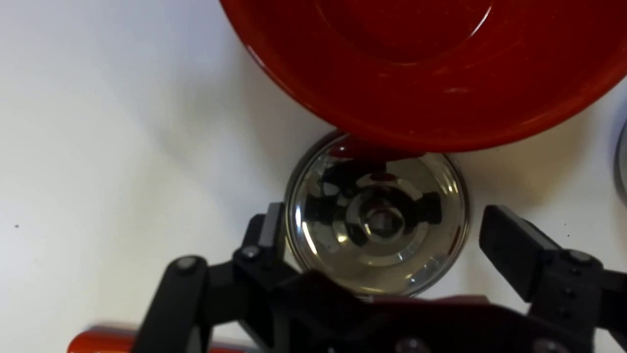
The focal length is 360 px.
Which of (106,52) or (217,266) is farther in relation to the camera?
(106,52)

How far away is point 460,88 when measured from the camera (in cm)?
15.7

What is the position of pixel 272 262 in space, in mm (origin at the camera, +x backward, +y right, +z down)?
(-112, -13, 26)

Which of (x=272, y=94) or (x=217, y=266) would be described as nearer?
(x=217, y=266)

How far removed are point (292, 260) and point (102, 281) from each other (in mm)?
100

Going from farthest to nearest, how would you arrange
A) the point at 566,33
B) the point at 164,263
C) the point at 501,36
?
the point at 164,263
the point at 501,36
the point at 566,33

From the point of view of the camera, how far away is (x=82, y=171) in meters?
0.179

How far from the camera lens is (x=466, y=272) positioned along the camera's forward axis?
0.627 ft

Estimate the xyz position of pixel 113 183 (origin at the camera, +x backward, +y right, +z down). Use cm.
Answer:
(-18.1, -10.1, 0.3)

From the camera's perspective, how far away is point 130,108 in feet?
0.577

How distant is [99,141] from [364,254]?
0.144 metres

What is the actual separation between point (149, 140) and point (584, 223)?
0.227 metres

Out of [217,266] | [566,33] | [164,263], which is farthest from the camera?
[164,263]

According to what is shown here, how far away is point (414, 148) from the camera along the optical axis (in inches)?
4.74

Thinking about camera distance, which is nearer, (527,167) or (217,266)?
(217,266)

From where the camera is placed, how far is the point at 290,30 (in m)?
0.153

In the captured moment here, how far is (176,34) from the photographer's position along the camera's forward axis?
17.2 centimetres

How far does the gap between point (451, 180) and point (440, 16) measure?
3.10 inches

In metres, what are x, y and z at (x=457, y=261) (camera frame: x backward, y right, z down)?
(-0.190, 0.076, 0.044)

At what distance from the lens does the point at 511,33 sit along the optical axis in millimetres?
163

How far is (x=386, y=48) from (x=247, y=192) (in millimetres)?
98

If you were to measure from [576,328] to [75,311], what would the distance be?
217mm

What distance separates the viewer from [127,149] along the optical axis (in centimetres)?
17.9
